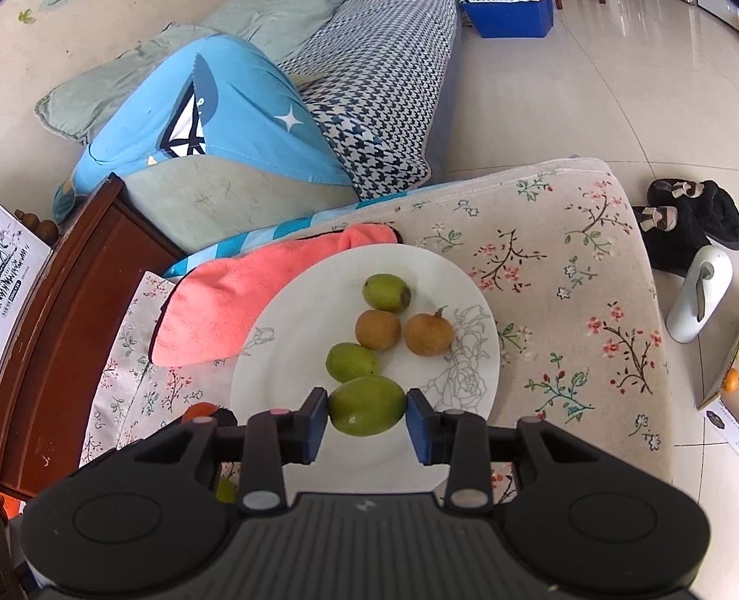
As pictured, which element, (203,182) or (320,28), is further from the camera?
(320,28)

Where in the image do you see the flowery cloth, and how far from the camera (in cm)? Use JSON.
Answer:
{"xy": [583, 298], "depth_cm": 20.2}

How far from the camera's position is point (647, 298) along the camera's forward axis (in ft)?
0.593

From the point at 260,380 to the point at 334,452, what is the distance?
90 millimetres

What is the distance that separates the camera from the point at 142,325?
41.4 cm

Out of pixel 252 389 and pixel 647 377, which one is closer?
pixel 647 377

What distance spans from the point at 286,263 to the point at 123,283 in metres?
0.300

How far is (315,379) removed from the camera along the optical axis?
254 mm

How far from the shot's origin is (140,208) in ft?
1.470

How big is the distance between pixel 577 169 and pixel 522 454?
0.274m

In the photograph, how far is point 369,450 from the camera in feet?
0.678

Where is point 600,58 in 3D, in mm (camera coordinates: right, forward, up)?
(842, 849, 894)

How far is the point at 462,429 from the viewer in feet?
0.277

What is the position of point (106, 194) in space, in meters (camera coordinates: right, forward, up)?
(-0.372, 0.384, 0.155)

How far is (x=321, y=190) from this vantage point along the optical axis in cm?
37.5

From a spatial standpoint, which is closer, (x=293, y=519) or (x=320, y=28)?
(x=293, y=519)

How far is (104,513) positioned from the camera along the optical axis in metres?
0.040

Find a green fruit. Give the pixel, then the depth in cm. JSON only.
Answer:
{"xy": [367, 405], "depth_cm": 12.7}

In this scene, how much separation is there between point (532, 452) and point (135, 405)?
449mm
